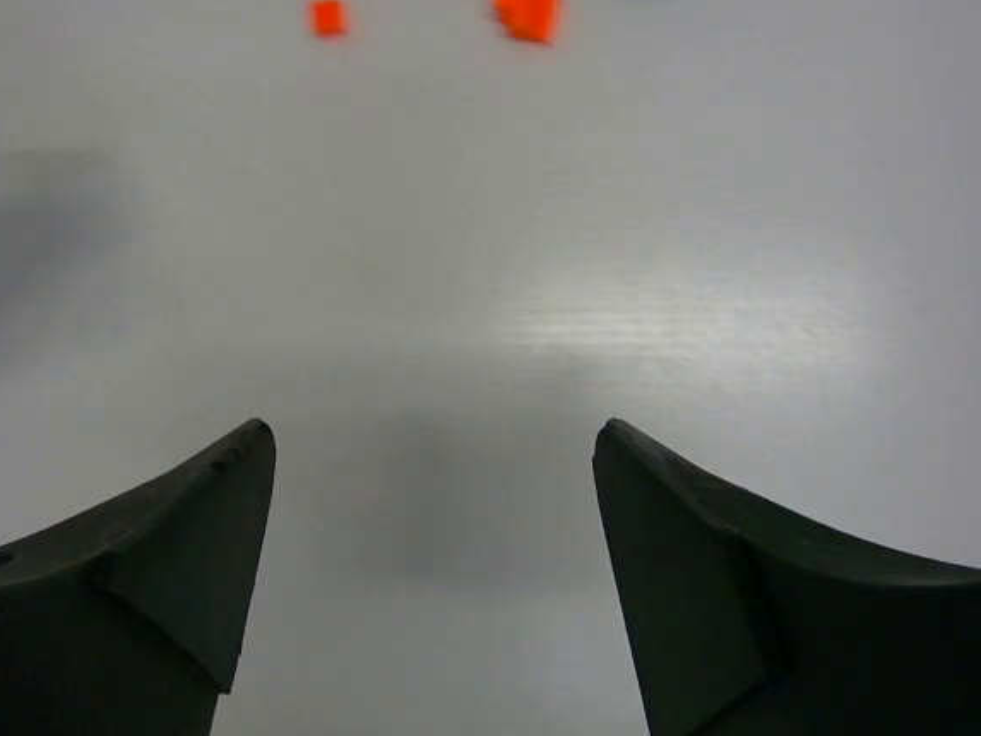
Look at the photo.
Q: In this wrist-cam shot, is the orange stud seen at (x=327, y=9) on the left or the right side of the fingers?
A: Left!
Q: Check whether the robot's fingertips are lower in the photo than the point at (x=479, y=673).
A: No.
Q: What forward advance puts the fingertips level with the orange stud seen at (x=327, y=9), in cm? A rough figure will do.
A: I'd say 26 cm.
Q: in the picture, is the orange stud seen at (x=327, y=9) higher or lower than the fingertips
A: The orange stud seen at (x=327, y=9) is higher in the picture.
